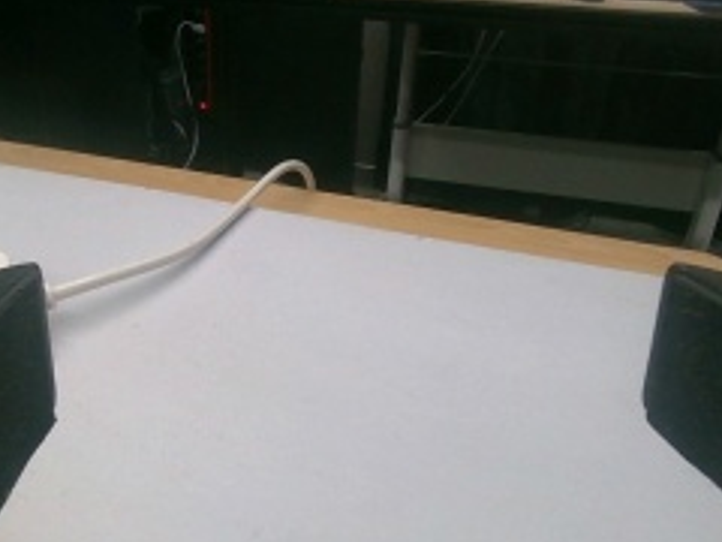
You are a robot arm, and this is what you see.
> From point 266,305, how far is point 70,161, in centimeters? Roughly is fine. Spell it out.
Thirty-three centimetres.
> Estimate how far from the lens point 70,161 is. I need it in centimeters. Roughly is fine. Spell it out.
Fifty-six centimetres.
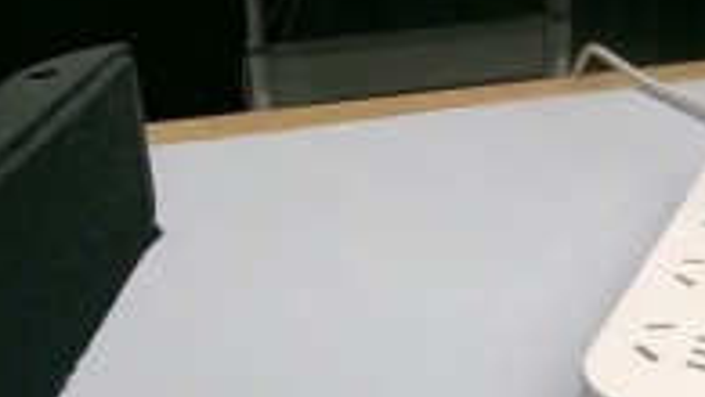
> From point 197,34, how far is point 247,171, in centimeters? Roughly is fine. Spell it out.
One hundred sixty-five centimetres.
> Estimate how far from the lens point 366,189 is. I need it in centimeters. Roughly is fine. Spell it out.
Forty centimetres.
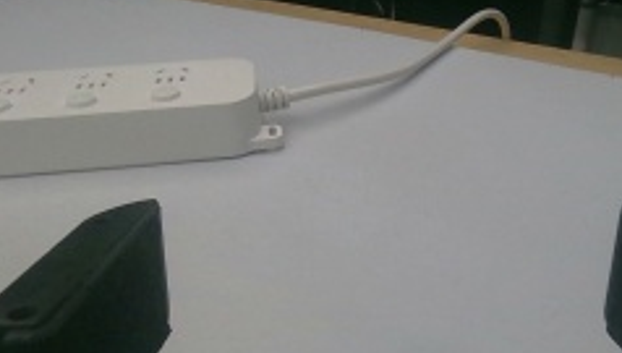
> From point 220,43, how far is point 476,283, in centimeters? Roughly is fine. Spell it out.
Thirty-three centimetres.
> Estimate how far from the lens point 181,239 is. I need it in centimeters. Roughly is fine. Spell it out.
Twenty-four centimetres.
